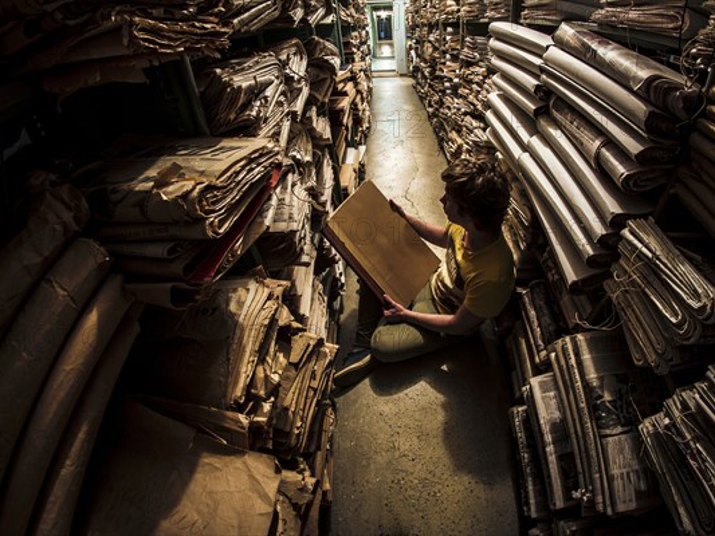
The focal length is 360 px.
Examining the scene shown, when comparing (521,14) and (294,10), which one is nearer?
(294,10)

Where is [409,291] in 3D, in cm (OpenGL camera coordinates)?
(37, -16, -248)

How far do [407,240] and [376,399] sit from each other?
3.64 ft

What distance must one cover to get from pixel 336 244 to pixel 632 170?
1530 millimetres

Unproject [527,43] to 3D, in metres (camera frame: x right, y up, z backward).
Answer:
(1.06, 1.39, -2.18)

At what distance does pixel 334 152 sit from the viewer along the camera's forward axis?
3.42 m

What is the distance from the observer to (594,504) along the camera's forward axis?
132cm

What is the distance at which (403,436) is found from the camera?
225 centimetres

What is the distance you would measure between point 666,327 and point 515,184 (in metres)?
1.44

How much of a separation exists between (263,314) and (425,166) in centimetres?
508

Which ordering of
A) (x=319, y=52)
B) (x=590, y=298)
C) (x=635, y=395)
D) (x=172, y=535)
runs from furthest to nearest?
(x=319, y=52) → (x=590, y=298) → (x=635, y=395) → (x=172, y=535)

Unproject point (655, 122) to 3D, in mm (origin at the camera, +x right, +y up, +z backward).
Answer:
(979, 478, -1141)

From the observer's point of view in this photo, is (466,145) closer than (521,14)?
No

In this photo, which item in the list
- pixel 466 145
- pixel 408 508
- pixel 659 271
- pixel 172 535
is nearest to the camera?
pixel 172 535

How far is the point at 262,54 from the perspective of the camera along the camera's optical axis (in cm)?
181

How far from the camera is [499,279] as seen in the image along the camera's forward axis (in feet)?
6.39

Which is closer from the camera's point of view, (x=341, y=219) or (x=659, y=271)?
(x=659, y=271)

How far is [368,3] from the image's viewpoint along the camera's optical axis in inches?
516

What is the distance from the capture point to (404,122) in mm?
7981

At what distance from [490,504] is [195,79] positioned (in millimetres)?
2424

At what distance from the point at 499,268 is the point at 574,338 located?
22.4 inches

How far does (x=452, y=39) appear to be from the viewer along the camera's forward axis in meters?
5.41

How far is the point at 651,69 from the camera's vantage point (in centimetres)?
116
